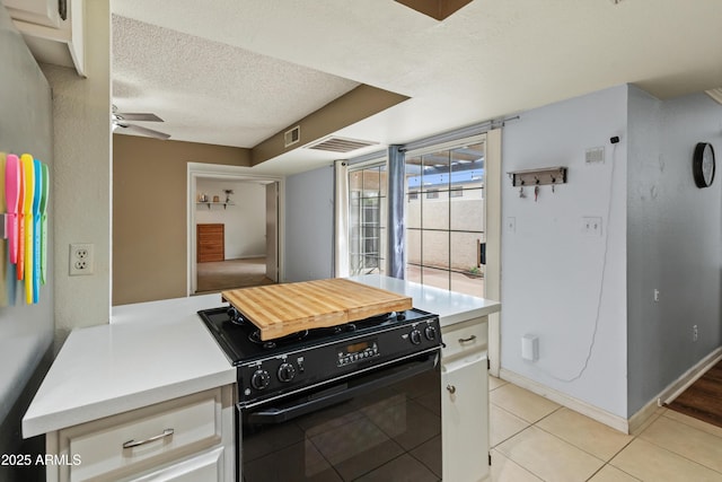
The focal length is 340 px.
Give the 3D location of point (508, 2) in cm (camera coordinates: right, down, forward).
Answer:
(58, -94, 135)

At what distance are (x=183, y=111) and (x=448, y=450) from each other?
3822mm

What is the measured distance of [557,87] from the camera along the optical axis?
7.23 feet

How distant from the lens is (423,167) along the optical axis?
375 cm

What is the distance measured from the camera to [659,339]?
2465mm

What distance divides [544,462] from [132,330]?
7.20 ft

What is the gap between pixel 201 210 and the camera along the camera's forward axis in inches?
393

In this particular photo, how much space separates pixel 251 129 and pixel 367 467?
408 centimetres

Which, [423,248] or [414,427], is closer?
[414,427]

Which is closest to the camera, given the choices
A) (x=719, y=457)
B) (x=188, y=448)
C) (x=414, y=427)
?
(x=188, y=448)

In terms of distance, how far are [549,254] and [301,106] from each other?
8.63ft

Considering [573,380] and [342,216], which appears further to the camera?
[342,216]

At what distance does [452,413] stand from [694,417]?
210 cm

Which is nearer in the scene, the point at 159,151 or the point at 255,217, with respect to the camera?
the point at 159,151

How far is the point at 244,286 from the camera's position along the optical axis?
632cm

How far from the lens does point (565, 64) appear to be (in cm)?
189

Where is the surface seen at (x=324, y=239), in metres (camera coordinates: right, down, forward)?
(-0.56, -0.02, 5.27)

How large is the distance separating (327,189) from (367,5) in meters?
3.85

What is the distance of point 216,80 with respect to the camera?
278 centimetres

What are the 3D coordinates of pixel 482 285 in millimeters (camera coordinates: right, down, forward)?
(1121, 407, 3166)

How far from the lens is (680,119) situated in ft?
8.70

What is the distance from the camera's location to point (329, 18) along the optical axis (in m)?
1.47

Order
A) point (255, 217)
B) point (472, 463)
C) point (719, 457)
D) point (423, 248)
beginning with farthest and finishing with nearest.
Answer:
point (255, 217) > point (423, 248) > point (719, 457) > point (472, 463)
